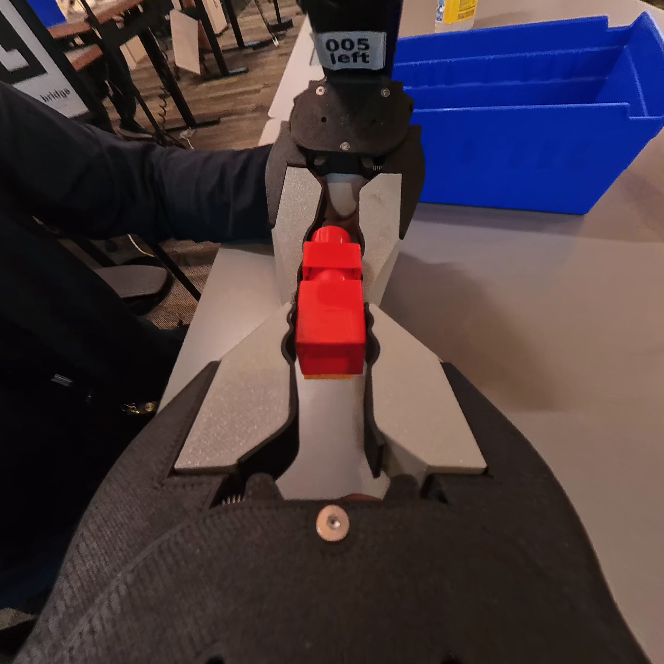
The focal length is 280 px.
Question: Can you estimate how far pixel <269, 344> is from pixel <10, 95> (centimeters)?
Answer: 39.0 centimeters

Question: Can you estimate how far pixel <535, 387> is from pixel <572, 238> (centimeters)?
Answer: 17.5 centimeters

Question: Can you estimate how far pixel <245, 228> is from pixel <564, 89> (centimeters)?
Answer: 43.7 centimeters

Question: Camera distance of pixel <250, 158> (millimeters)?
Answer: 308 millimeters

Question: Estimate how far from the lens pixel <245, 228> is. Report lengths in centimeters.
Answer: 33.6 centimeters

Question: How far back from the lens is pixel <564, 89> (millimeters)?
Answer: 351 millimeters

